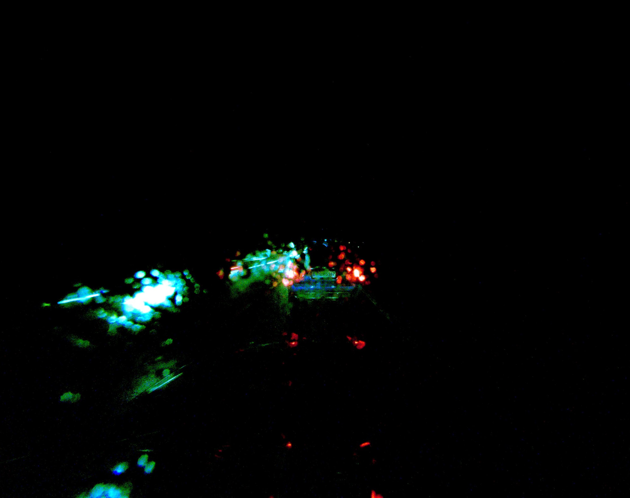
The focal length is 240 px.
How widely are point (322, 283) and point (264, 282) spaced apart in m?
5.85

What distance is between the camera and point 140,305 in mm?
4973

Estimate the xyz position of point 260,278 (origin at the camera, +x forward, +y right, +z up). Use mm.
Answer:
(12152, -3059, -1548)

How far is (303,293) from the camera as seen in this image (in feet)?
17.6

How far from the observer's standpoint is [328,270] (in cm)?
540

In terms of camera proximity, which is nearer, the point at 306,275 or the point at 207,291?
the point at 306,275

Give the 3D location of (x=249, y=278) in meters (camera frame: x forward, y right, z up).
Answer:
(10.48, -3.11, -1.35)

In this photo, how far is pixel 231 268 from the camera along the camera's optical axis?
25.6 ft

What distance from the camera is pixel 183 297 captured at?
526cm

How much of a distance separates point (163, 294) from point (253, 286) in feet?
15.0

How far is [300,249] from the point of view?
18.1 feet

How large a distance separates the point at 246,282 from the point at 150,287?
4.93 metres

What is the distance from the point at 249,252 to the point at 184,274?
147 ft

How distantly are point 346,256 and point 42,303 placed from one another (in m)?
7.34

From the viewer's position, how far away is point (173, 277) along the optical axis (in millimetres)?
5356

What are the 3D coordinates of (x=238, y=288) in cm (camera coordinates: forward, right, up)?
(826, -285, -142)

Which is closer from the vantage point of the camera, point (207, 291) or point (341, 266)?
point (341, 266)

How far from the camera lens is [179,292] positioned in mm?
5304

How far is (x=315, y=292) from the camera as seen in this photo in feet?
17.5

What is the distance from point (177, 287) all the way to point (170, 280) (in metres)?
0.20
